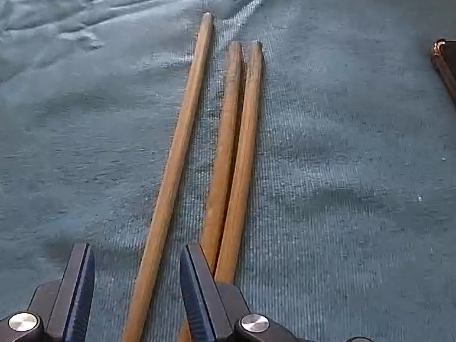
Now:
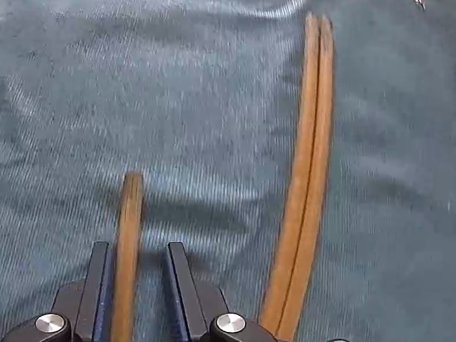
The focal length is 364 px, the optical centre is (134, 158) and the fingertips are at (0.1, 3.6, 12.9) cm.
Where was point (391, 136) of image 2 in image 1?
[337, 141]
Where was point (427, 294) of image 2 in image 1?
[400, 302]
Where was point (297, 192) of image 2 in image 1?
[211, 226]
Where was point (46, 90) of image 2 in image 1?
[8, 169]
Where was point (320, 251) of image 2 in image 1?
[244, 281]
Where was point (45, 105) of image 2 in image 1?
[8, 182]
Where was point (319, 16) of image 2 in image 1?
[245, 43]
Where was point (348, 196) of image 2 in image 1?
[283, 217]
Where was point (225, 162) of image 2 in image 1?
[149, 208]
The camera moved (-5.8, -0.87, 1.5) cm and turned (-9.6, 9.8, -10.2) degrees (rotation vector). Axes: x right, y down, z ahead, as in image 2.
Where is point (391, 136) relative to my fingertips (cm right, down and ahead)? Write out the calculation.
Match in image 1: (337, 141)
Lens distortion: too large to triangulate
Depth ≈ 14.6 cm
Right of the camera ≈ 12.7 cm
Down from the camera ≈ -1.1 cm
Offset = (right, down, depth) − fingertips = (12.7, -1.1, 14.6) − (0.1, 3.6, 12.9) = (12.6, -4.7, 1.7) cm
Would the fingertips close on that exact spot? no
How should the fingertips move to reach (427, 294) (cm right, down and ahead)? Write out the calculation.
Match in image 1: (400, 302)
Lens distortion: too large to triangulate
Depth ≈ 11.4 cm
Right of the camera ≈ 13.2 cm
Down from the camera ≈ 6.1 cm
Offset = (right, down, depth) − fingertips = (13.2, 6.1, 11.4) − (0.1, 3.6, 12.9) = (13.1, 2.5, -1.5) cm
Would the fingertips close on that exact spot? no
